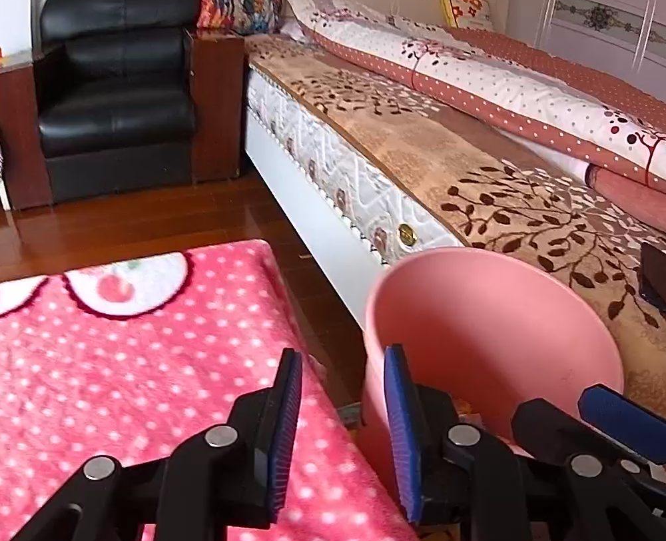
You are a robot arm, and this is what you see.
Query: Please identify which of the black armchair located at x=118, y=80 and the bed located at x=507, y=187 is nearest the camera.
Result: The bed is nearer the lens.
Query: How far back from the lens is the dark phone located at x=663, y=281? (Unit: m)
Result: 0.393 m.
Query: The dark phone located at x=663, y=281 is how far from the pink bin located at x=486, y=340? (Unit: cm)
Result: Roughly 25.6 cm.
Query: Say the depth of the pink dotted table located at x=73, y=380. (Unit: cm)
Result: Depth: 24.9 cm.
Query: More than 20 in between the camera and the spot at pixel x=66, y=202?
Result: Yes
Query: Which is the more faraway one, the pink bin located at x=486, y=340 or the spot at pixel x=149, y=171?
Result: the spot at pixel x=149, y=171
